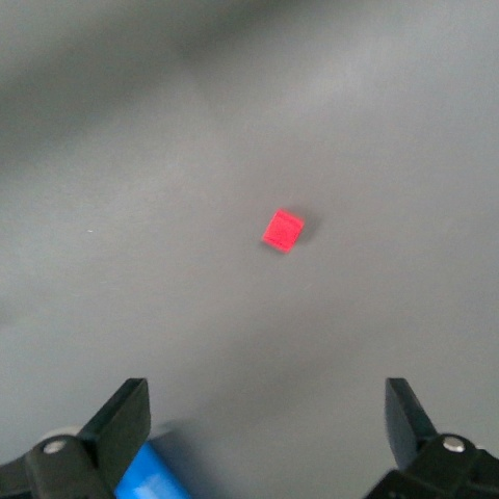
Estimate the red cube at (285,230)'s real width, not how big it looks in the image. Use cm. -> about 4.1 cm
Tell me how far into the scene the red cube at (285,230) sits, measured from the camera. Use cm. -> about 49.7 cm
